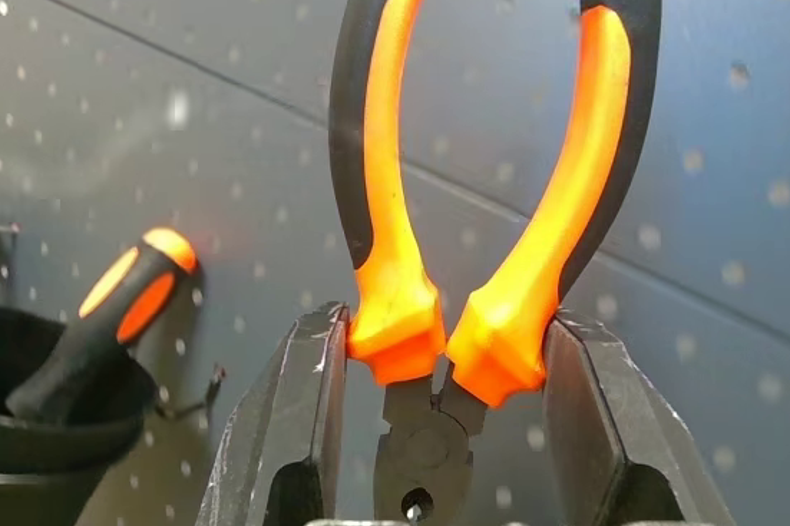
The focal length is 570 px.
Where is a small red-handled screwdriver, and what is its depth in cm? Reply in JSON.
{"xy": [138, 284], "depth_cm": 21.4}
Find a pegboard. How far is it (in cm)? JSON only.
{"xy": [138, 89], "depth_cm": 25.1}
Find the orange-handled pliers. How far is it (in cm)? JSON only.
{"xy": [396, 330], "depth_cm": 12.6}
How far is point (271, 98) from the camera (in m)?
0.222
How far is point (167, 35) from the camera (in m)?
0.243
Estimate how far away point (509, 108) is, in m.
0.187
